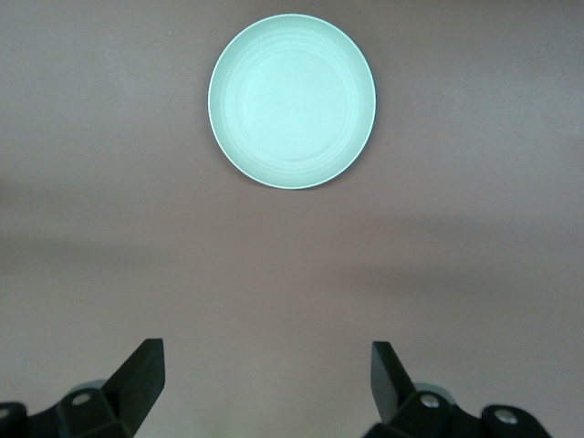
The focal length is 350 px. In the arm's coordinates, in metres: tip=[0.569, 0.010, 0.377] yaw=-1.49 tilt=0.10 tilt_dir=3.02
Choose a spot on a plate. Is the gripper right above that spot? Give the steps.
Plate: pixel (293, 87)
Where the gripper would land: (289, 208)
Gap right in the image ~ 0.009 m
Gap up in the image ~ 0.171 m
Image right, in the arm's axes = (cos(yaw), sin(yaw)) = (cos(-1.49), sin(-1.49)) = (0.081, -0.997)
Image up, in the arm's axes = (-sin(yaw), cos(yaw)) = (0.997, 0.081)
Move = gap right * image right + gap up * image up = 0.009 * (0.081, -0.997) + 0.171 * (0.997, 0.081) = (0.171, 0.005) m
Goal = tip + move = (0.569, 0.010) + (0.171, 0.005) = (0.740, 0.015) m
Distance to move = sqrt(0.171**2 + 0.005**2) = 0.171 m
Lined up (within 0.02 m)? 0.171 >= 0.02, so no
